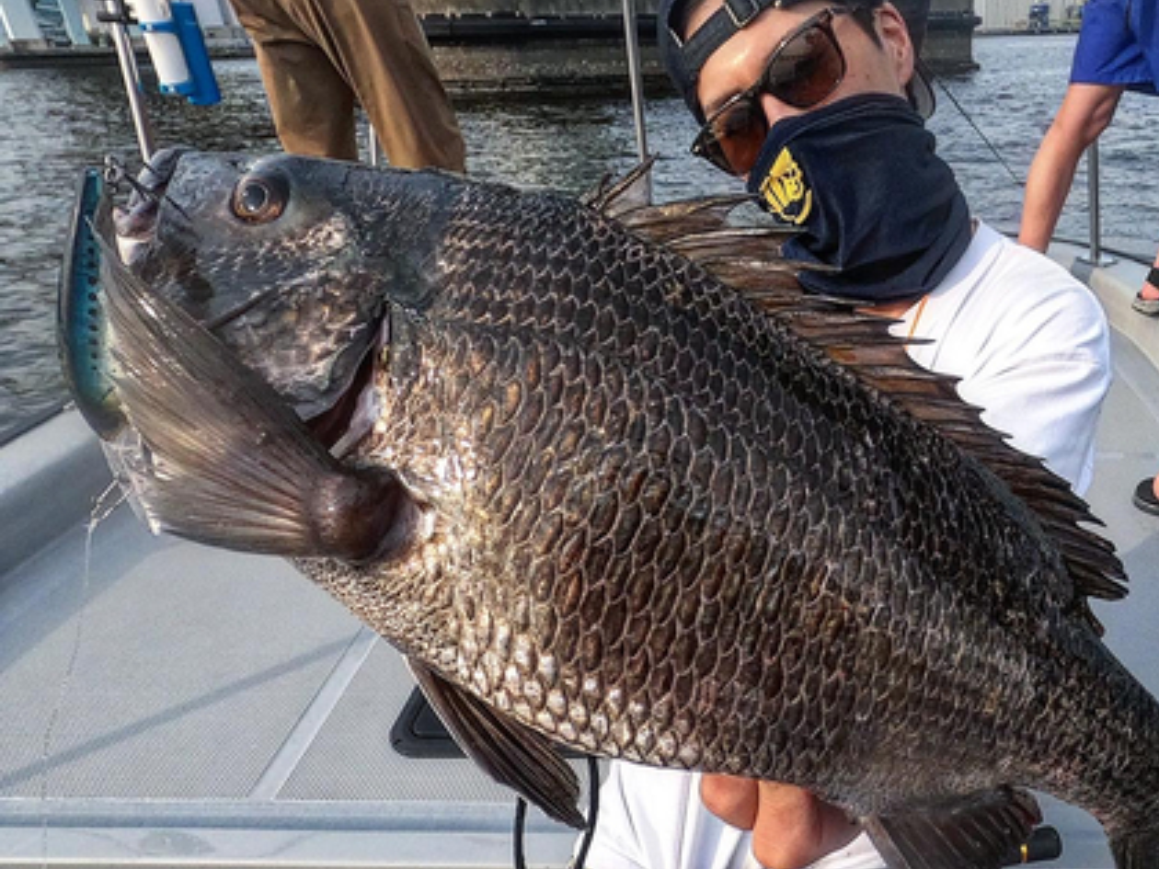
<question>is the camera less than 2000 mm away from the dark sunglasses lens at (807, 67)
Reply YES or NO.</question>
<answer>YES.</answer>
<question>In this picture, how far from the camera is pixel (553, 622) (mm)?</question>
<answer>672 mm.</answer>
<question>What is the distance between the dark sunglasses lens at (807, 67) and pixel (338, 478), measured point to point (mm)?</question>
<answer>467 mm.</answer>
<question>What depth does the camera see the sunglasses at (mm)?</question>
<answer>890 mm.</answer>
